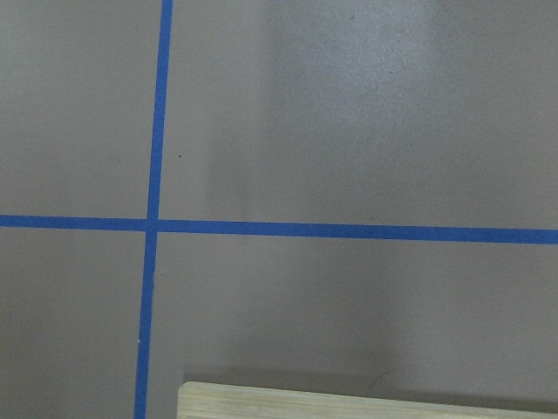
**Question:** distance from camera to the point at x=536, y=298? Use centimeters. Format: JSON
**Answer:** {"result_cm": 27.7}

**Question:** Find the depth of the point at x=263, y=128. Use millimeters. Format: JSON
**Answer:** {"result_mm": 321}

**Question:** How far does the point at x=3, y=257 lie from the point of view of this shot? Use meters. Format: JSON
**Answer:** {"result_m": 0.353}

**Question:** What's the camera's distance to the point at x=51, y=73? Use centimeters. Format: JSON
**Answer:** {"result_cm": 36.0}

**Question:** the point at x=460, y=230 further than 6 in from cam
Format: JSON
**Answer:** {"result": true}

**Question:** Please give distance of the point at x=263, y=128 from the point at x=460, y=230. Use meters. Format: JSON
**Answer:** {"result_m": 0.166}

